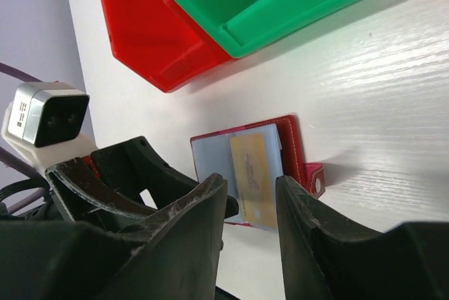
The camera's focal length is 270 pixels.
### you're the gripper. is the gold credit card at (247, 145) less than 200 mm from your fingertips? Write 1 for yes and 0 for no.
1

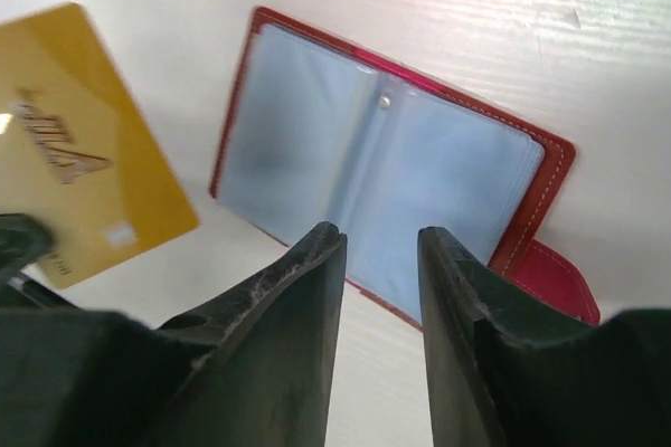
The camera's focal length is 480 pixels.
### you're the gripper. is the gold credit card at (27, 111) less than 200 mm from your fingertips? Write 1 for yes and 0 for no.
1

